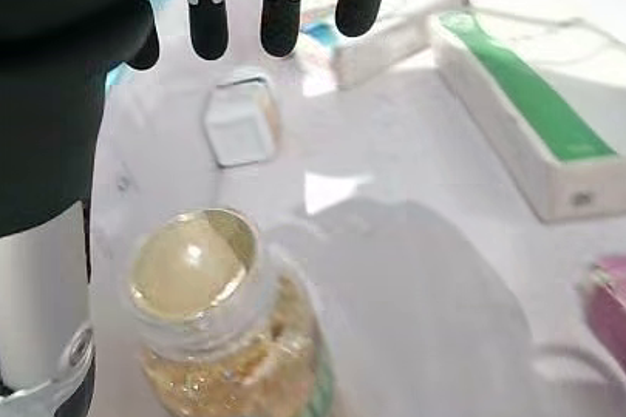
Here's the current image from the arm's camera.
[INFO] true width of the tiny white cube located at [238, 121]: 5.4 centimeters.
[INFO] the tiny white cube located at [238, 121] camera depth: 32.8 centimeters.
